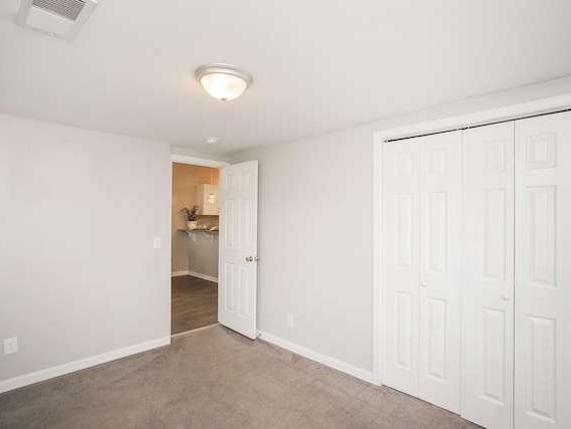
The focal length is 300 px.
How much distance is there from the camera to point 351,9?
126 cm

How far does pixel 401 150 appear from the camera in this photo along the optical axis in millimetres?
2586

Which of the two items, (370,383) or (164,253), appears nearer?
(370,383)

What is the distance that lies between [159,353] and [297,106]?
2.93 meters

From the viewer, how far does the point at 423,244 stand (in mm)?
2455

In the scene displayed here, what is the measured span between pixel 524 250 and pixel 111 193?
365cm

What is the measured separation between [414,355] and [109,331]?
298 cm

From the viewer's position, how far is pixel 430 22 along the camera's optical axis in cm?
135

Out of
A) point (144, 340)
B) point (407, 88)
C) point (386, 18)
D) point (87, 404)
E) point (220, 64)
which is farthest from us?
point (144, 340)

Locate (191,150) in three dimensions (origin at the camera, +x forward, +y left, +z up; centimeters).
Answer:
(389, 120, 82)

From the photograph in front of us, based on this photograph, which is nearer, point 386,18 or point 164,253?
point 386,18

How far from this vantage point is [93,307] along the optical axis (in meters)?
3.11

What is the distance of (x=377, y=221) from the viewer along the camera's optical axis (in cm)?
267

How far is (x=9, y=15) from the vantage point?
1.33m

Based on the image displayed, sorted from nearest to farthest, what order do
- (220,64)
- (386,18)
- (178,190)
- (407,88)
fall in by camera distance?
1. (386,18)
2. (220,64)
3. (407,88)
4. (178,190)

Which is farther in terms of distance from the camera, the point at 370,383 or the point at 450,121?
the point at 370,383

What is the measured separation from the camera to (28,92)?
2.16m

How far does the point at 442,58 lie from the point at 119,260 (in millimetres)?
3373

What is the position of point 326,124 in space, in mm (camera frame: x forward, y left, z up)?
(2799, -381, 831)

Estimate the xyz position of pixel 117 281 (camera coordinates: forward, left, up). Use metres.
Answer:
(3.27, 1.78, -0.72)

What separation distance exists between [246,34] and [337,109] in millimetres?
1146

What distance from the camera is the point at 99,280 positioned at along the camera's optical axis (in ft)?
10.3

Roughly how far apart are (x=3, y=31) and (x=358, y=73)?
5.88 feet
